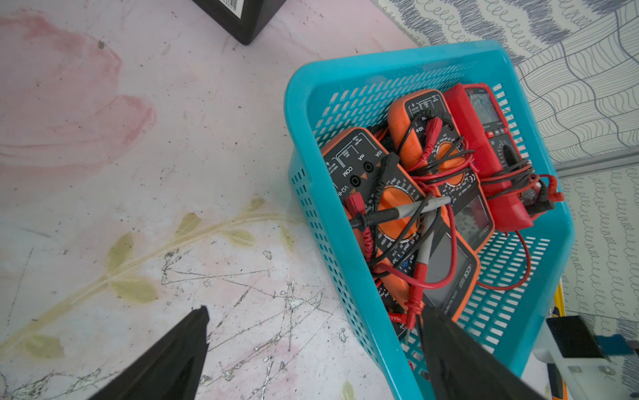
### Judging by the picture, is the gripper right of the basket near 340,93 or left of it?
Left.

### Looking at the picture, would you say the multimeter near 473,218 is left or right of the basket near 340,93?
Right.

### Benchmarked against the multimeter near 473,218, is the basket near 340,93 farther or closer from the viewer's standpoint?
Closer.

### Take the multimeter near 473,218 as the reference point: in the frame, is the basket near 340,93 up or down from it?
Up.

